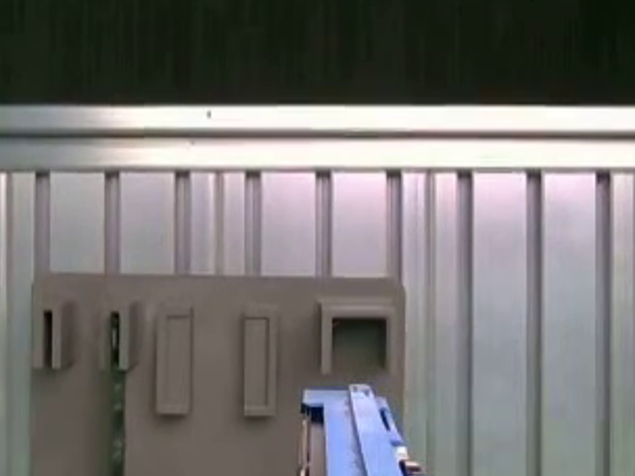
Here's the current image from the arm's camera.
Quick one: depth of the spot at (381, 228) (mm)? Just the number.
468
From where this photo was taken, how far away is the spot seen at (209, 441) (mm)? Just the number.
454
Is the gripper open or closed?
It can't be told for sure, because the gripper's jaws aren't clearly visible.
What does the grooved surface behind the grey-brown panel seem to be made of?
Metal, likely aluminum
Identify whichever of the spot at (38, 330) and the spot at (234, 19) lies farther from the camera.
spot at (234, 19)
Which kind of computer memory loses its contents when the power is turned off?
RAM, or volatile memory
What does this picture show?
A grey-brown panel with several slots and raised shapes sits on a grooved silver surface, with a blue object in front of it and a dark area at the top.
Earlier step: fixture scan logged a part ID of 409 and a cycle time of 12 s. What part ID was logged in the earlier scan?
The logged part ID was 409.
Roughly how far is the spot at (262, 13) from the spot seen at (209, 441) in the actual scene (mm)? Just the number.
958
